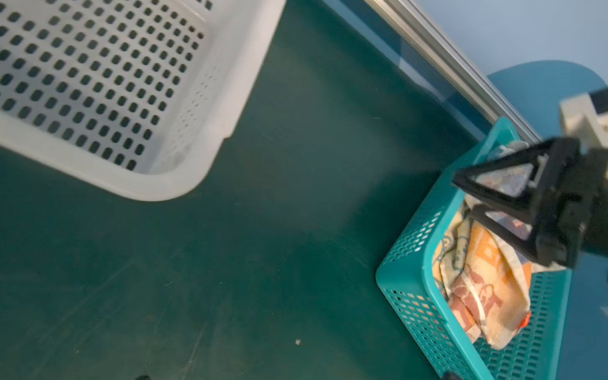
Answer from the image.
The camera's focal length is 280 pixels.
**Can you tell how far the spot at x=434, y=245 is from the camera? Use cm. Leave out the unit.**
27.0

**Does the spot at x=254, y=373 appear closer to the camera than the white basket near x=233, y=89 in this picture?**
No.

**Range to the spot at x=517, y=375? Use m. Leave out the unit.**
0.362

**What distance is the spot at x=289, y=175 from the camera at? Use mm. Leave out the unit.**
323

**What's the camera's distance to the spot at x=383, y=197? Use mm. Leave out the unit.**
398

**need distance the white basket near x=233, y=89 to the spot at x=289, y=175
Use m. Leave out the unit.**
0.144

